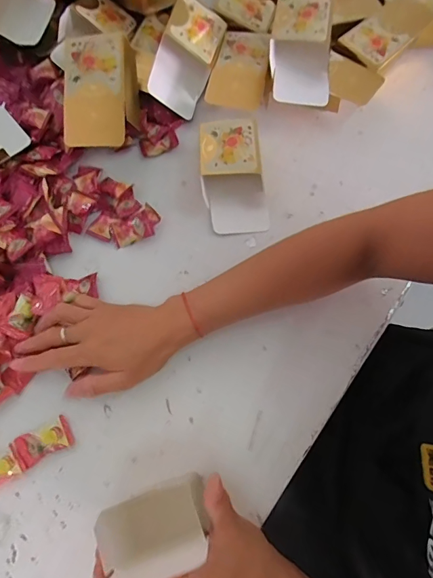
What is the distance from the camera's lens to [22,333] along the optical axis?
42.4 cm

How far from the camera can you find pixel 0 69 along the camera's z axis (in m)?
0.542

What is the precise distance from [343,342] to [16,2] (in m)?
0.595

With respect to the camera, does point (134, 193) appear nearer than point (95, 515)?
No

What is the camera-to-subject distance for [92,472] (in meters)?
0.386

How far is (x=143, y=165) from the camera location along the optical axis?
0.516 meters

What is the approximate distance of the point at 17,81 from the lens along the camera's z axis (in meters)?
0.563

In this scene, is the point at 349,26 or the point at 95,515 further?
the point at 349,26

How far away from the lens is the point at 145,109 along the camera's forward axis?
52.8 centimetres

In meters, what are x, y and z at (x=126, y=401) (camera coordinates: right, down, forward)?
(-0.092, 0.115, 0.410)

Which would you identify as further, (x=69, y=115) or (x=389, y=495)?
(x=69, y=115)

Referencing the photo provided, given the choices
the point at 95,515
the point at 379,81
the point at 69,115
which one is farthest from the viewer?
the point at 379,81

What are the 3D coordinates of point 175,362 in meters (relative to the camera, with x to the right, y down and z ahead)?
(-0.043, 0.077, 0.419)

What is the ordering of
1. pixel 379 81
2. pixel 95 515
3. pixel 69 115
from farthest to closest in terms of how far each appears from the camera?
1. pixel 379 81
2. pixel 69 115
3. pixel 95 515

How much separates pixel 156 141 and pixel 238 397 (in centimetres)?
33.8

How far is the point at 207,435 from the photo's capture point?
1.289ft

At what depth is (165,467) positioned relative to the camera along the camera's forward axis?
0.379 m

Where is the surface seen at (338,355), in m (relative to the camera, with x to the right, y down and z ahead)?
(0.129, 0.070, 0.417)

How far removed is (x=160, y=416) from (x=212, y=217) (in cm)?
23.1

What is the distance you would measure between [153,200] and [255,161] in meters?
0.133

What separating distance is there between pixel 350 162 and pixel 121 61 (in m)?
0.303

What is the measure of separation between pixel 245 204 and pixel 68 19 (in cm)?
33.3

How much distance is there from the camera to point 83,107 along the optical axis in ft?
1.501
